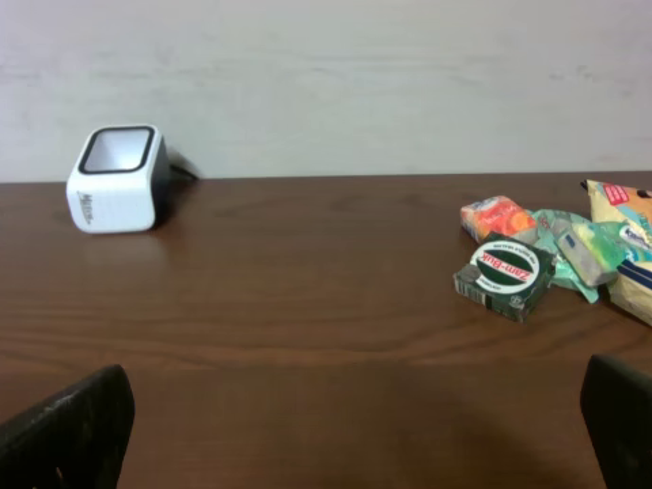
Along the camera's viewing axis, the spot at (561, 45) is 531 millimeters out.
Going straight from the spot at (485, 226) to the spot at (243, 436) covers 296 millimeters.
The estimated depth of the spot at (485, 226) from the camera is 432 millimeters.
